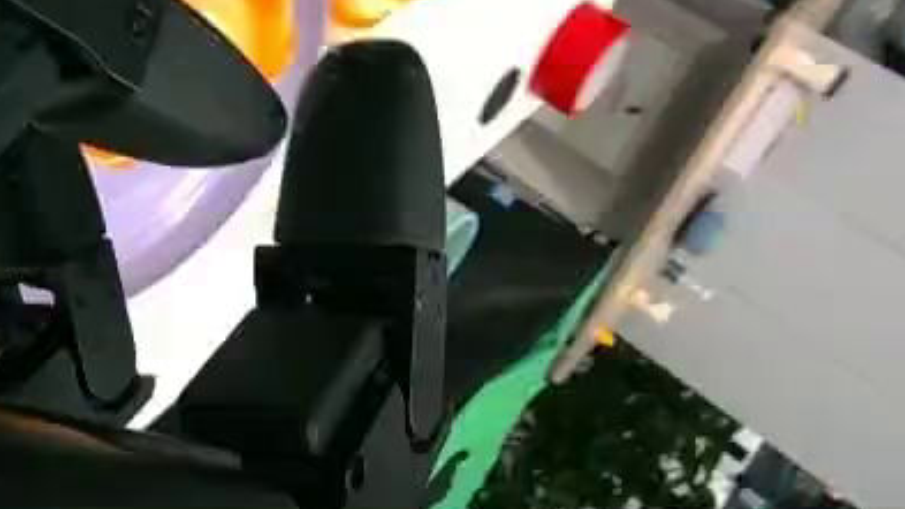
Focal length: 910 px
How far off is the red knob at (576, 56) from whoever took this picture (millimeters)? 768mm
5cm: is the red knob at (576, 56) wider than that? yes
